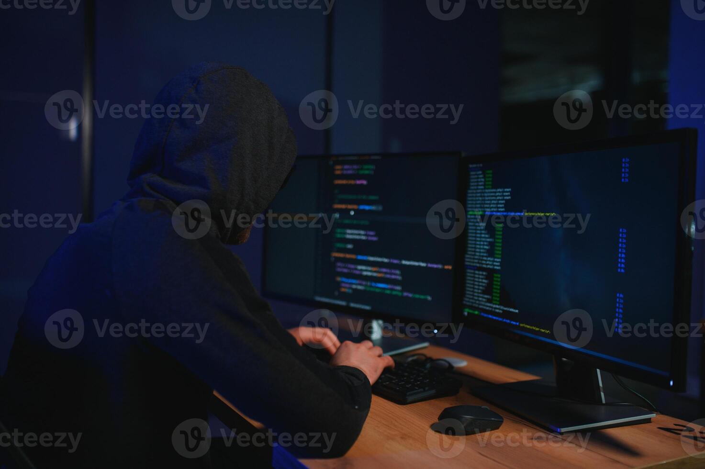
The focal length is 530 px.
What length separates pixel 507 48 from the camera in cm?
626

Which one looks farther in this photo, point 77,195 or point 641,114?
point 641,114

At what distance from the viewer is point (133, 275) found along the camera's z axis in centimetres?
77

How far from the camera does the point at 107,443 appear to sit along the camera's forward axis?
0.84 metres

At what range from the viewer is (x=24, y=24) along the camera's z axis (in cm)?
161

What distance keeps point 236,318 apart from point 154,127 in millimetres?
392

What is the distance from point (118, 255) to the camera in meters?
0.78

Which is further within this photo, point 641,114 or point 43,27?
point 641,114

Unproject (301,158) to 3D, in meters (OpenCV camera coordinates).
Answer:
(-0.16, -0.24, 1.69)

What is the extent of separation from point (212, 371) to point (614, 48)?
384cm

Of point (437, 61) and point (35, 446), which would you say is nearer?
point (35, 446)

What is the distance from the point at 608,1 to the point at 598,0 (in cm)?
20

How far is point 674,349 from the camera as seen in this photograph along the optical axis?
2.74 ft

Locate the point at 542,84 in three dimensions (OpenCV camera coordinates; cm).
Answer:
(276, -218, 769)

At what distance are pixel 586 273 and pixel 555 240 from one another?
0.10m

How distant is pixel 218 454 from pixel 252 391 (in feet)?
2.01

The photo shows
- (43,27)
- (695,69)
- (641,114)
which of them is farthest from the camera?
(695,69)

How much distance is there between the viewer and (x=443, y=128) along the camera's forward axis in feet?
8.03

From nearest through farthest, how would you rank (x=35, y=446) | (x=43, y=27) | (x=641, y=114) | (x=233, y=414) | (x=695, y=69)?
(x=35, y=446)
(x=233, y=414)
(x=43, y=27)
(x=641, y=114)
(x=695, y=69)

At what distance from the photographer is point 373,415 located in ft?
3.45

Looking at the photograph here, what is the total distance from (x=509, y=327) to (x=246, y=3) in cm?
154

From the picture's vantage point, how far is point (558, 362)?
116 centimetres

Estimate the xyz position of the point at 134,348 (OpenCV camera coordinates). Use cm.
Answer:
(-34, 18, 82)
